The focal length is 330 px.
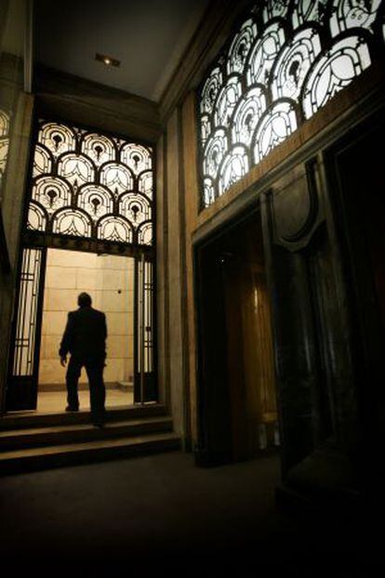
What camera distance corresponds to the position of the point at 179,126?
5.25 m

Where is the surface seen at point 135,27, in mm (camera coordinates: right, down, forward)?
(-814, -3727, 4629)

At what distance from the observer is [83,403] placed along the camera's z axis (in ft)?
18.4

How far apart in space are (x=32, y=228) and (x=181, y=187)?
2309mm

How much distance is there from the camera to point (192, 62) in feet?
15.6

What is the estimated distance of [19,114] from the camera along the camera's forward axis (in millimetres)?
4789

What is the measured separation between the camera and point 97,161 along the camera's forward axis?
5.52m

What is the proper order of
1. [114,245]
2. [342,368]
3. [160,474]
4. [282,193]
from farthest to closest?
1. [114,245]
2. [160,474]
3. [282,193]
4. [342,368]

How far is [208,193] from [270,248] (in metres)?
1.80

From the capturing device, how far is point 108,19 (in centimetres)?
451

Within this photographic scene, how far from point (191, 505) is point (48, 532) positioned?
3.31ft

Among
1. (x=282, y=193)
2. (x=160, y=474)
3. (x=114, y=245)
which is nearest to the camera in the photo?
(x=282, y=193)

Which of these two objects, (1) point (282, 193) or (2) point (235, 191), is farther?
(2) point (235, 191)

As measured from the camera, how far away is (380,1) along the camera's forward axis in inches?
90.6

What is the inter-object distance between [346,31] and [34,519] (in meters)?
4.34

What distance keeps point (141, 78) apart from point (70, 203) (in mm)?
2459

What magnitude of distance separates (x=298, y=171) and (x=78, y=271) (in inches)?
283

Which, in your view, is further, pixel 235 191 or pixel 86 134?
pixel 86 134

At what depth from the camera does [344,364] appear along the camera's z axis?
2.12 m

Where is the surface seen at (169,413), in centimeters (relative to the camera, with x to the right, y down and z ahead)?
(-34, 184, 479)

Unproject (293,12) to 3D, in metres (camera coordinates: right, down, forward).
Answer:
(0.98, -2.68, 3.15)

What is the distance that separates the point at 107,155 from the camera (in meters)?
5.65

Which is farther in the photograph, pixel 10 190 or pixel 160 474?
pixel 10 190
